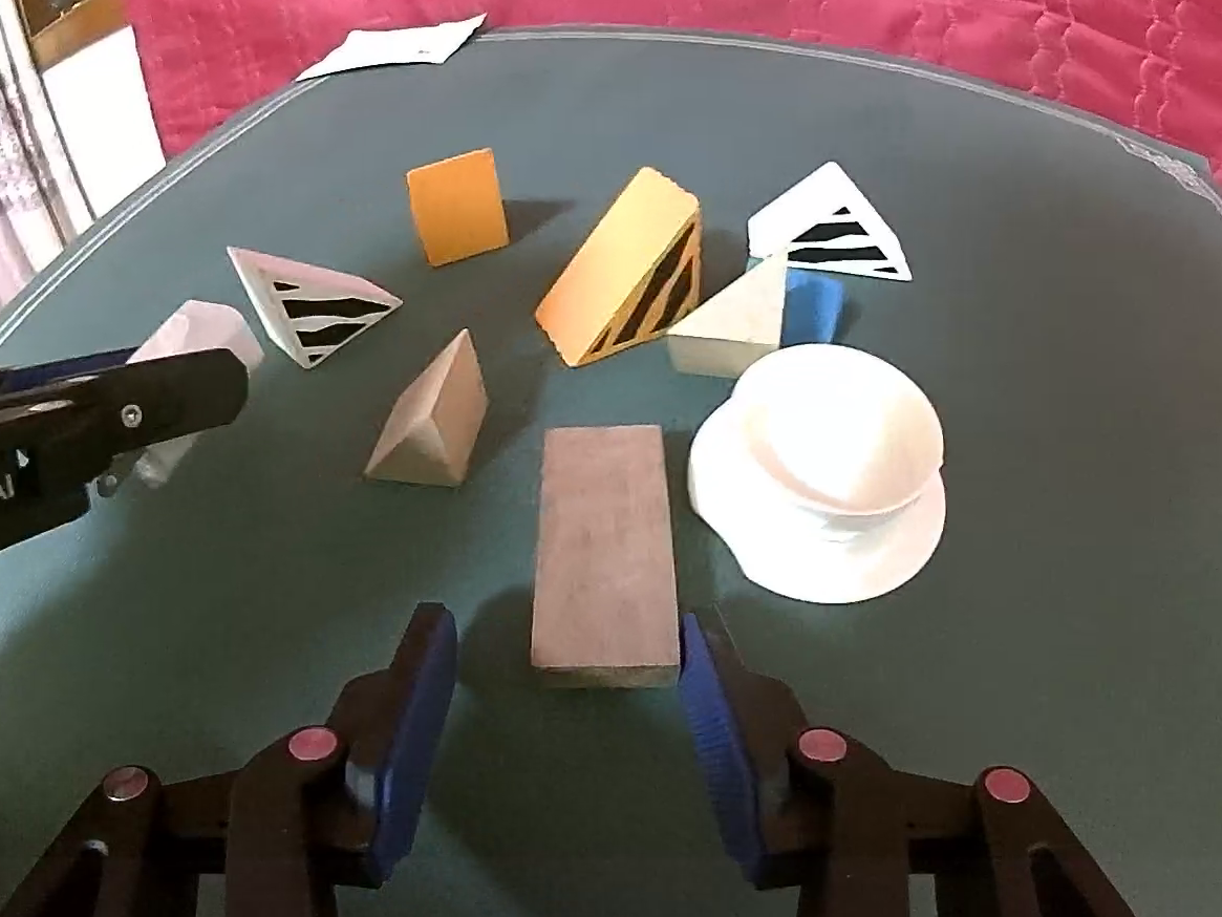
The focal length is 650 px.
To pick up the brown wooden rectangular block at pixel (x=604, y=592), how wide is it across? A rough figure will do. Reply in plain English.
Somewhere near 1 inch.
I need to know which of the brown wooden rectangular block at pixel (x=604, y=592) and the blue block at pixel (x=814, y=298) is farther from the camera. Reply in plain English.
Farther: the blue block
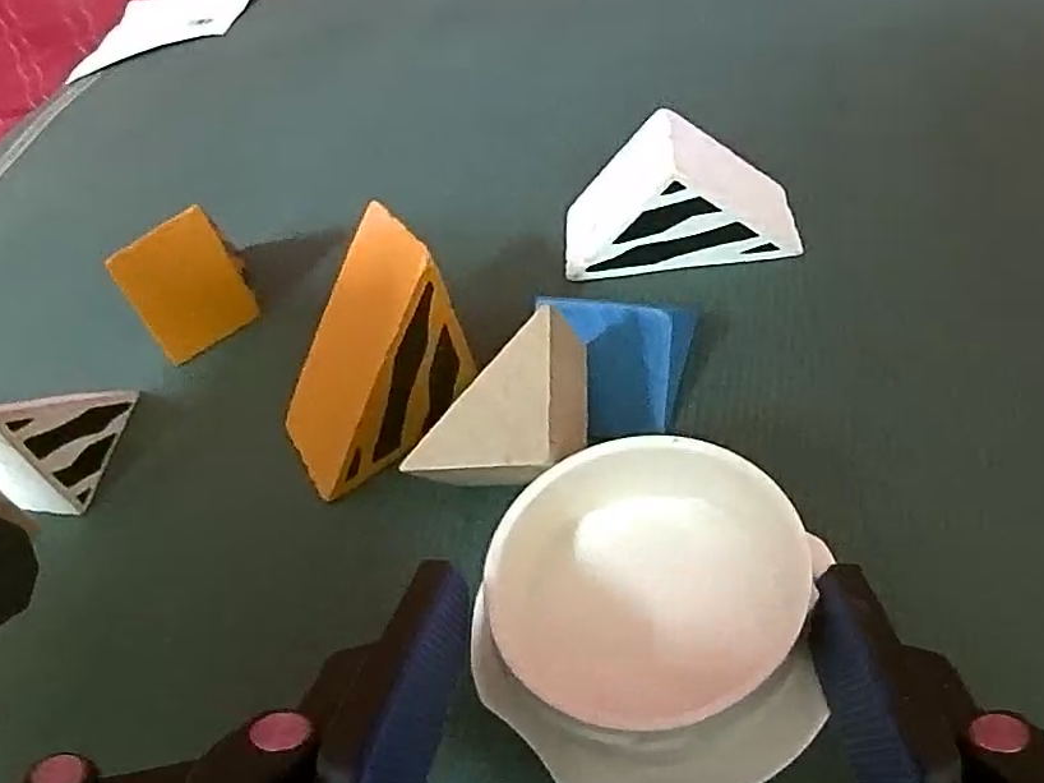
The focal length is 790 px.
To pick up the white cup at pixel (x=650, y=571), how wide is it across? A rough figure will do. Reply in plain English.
Somewhere near 2 inches.
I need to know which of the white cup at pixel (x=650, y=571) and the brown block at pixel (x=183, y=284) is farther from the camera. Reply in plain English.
Farther: the brown block
